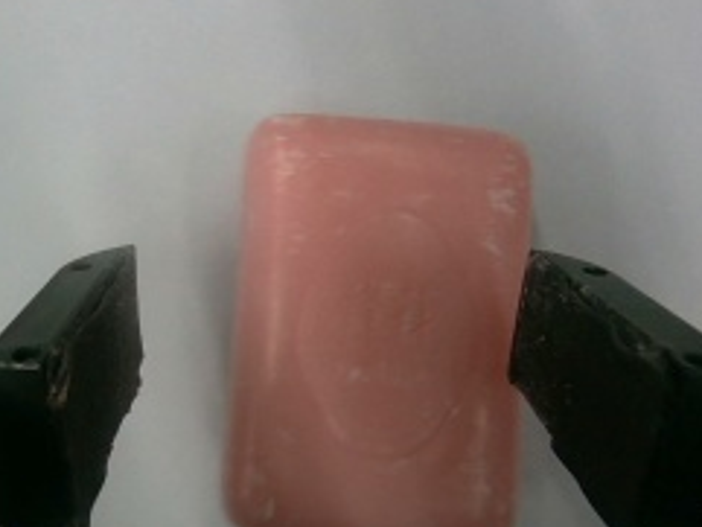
Question: Find the depth of point (318, 170). A rough figure will do. Don't use digits.
Answer: Eleven centimetres.

Question: How far is point (289, 377) from where the picture was taken? A rough figure will do. Don't use digits.
Answer: Eleven centimetres.

Question: How far off is point (263, 499) from whoever took this picture? A rough figure will do. Don't use digits.
Answer: Eleven centimetres.

